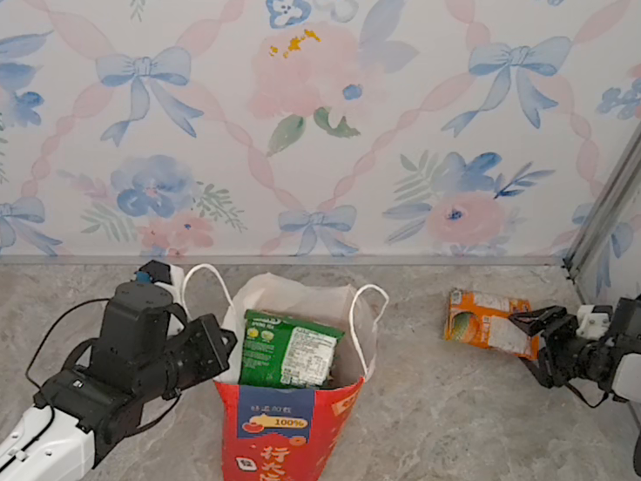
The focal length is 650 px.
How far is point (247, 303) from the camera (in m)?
0.860
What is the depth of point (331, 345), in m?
0.798
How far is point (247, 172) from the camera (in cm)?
112.6
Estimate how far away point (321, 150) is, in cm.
109.0
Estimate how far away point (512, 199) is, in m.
1.164
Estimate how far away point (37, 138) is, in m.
1.070
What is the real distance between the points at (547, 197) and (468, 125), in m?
0.227
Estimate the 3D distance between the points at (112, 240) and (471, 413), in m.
0.707
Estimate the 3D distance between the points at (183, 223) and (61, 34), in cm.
39.0
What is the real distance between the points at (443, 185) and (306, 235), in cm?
26.0
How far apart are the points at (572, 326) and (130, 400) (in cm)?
72.7
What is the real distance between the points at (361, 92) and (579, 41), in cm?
31.5
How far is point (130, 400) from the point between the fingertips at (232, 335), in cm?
23.6
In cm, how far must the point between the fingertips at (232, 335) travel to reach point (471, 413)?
45.5
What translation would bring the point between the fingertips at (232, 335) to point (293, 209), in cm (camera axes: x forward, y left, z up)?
37.9, -11.4, 22.6
